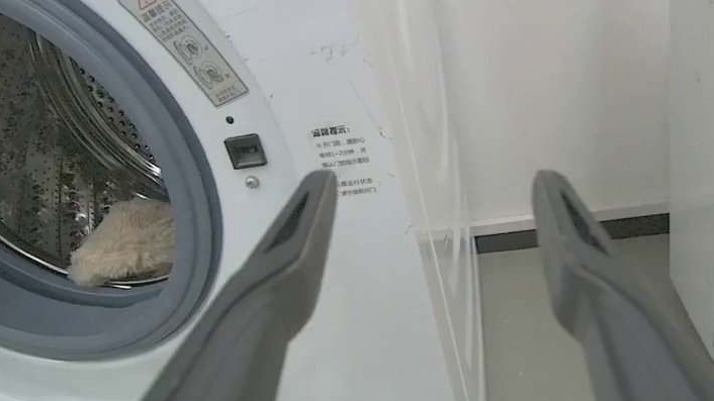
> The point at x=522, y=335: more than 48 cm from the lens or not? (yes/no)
Yes
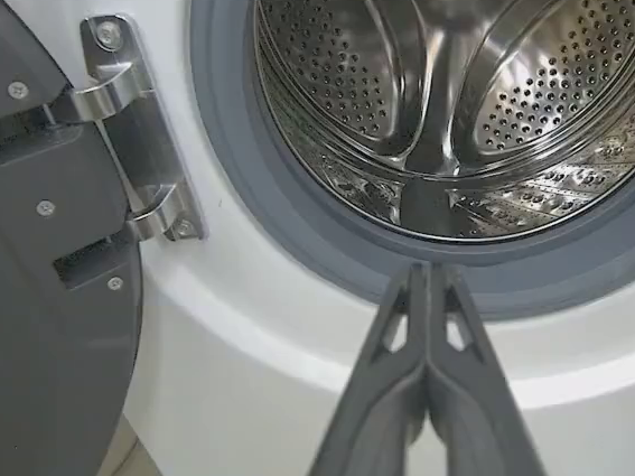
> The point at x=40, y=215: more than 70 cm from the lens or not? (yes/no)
No
